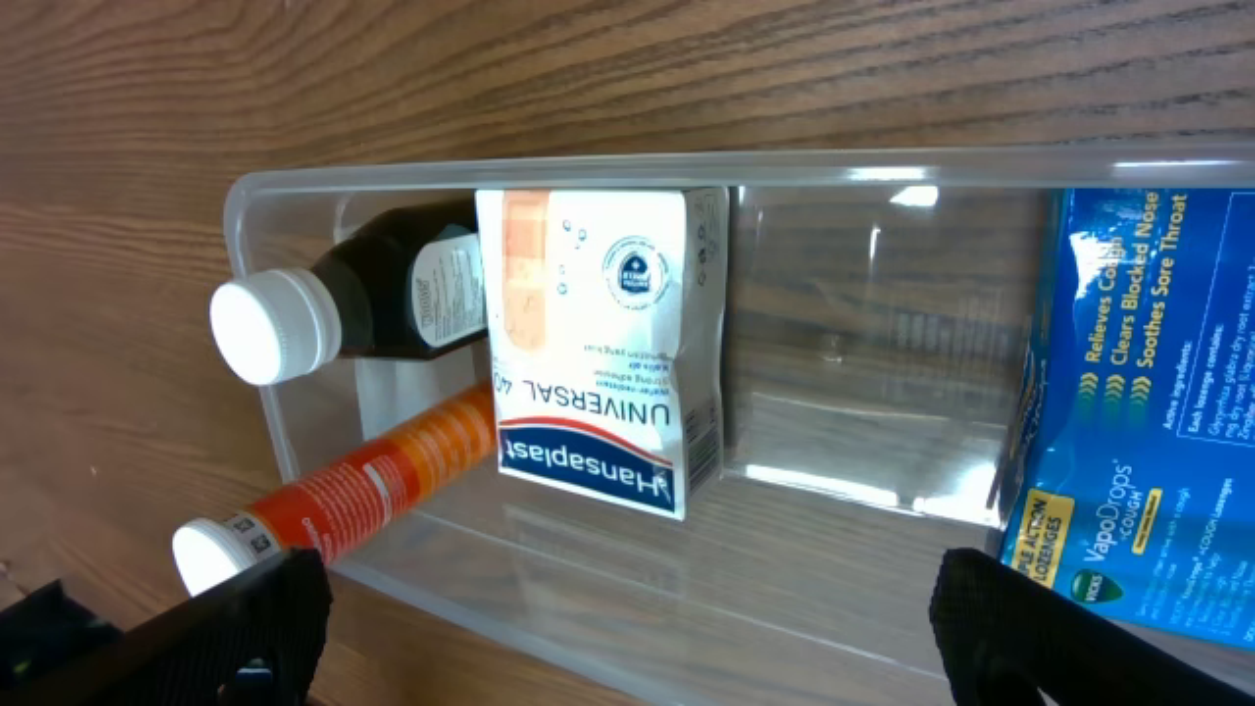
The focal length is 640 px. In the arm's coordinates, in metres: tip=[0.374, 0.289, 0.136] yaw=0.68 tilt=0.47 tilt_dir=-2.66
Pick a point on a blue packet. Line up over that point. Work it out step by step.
Blue packet: pixel (1130, 530)
Where the gripper would land: (811, 327)
Offset right in the image ≈ 0.088 m
Offset up in the image ≈ -0.028 m
Image right, in the arm's axes = (cos(yaw), sin(yaw)) = (cos(0.68), sin(0.68)) = (0.778, 0.629)
Image up, in the arm's axes = (-sin(yaw), cos(yaw)) = (-0.629, 0.778)
Move = offset right × image right + offset up × image up = 0.088 × (0.778, 0.629) + (-0.028) × (-0.629, 0.778) = (0.086, 0.034) m
Goal = tip + move = (0.374, 0.289) + (0.086, 0.034) = (0.460, 0.323) m
Length of the move = √(0.086² + 0.034²) = 0.092 m
Lined up before the move (within 0.02 m)? 0.092 ≥ 0.02, so no
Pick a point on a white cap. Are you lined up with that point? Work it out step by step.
White cap: pixel (271, 306)
Where the gripper would land: (811, 327)
Offset right in the image ≈ -0.119 m
Offset up in the image ≈ 0.019 m
Image right, in the arm's axes = (cos(yaw), sin(yaw)) = (cos(0.68), sin(0.68)) = (0.778, 0.629)
Image up, in the arm's axes = (-sin(yaw), cos(yaw)) = (-0.629, 0.778)
Move = offset right × image right + offset up × image up = -0.119 × (0.778, 0.629) + 0.019 × (-0.629, 0.778) = (-0.105, -0.060) m
Goal = tip + move = (0.374, 0.289) + (-0.105, -0.060) = (0.269, 0.229) m
Length of the move = √((-0.105)² + (-0.060)²) = 0.121 m
Lined up (within 0.02 m)? 0.121 ≥ 0.02, so no
